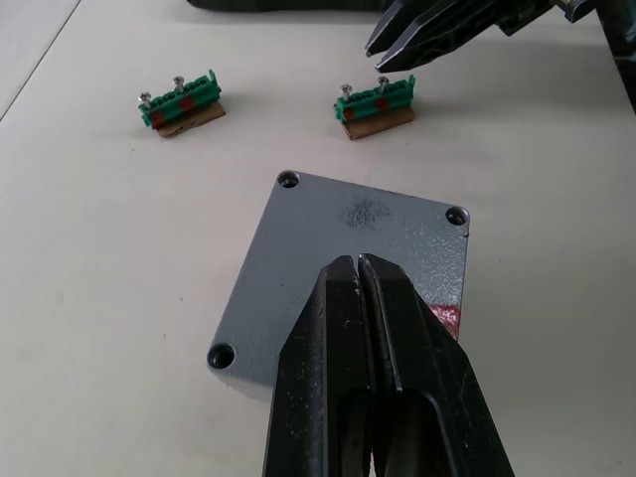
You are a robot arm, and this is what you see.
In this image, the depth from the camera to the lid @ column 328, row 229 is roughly 13.4 cm.
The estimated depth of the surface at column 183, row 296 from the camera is 18.3 cm.
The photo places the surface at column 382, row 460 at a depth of 6.4 cm.
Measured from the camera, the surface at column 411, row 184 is 21.5 cm away.
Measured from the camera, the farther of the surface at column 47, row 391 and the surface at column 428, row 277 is the surface at column 47, row 391.
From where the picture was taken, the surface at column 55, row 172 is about 21.9 cm away.
